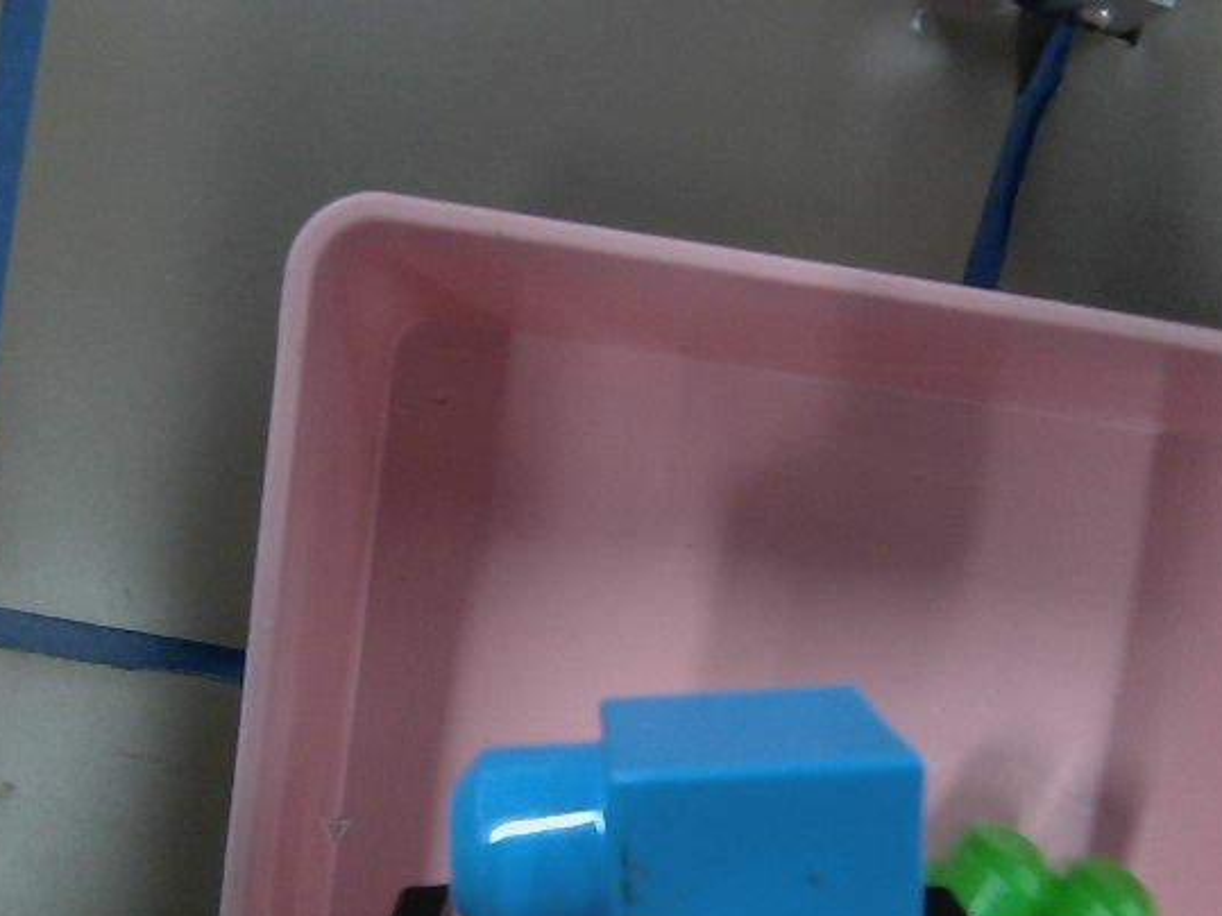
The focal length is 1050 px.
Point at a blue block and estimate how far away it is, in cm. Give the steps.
Pixel: (733, 840)
Edge pixels: (454, 888), (921, 888)
Apparent size = 921 - 454 = 467 px
Actual size ≈ 6.7 cm
Distance from the camera = focal length * actual size / apparent size = 1050 * 6.7 / 467 = 15.1 cm
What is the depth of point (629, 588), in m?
0.288
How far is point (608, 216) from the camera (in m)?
0.277
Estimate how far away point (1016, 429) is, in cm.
29.8
